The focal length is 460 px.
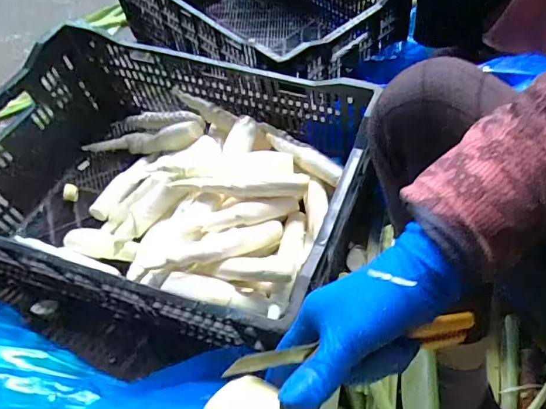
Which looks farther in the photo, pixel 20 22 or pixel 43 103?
pixel 20 22

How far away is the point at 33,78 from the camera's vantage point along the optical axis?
2.720 ft

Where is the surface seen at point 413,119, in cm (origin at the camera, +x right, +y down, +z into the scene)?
(12.6, -7.5, 38.9)

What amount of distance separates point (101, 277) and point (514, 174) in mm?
480

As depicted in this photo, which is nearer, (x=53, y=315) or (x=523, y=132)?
(x=523, y=132)

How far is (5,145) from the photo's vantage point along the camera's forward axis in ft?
2.732

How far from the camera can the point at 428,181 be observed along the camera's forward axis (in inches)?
12.46

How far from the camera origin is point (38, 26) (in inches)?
49.50

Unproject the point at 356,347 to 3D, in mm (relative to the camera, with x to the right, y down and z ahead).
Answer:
(52, 87, 278)

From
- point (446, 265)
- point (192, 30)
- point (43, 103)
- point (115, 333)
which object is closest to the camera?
point (446, 265)

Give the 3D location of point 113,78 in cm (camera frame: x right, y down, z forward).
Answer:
(-28.8, -23.9, 92.0)

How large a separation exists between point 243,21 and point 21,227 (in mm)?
670

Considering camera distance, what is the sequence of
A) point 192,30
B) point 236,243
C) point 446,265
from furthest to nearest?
point 192,30
point 236,243
point 446,265

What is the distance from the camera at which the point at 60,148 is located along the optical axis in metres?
0.908

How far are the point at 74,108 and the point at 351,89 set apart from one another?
52.7 centimetres

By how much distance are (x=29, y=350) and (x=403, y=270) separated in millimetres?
483

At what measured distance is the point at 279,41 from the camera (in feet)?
3.760

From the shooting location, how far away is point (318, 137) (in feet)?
2.636

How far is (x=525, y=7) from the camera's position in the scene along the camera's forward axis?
0.740m

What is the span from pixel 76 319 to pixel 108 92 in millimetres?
421

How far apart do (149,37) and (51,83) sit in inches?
12.74

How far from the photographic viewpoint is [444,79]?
1.260ft
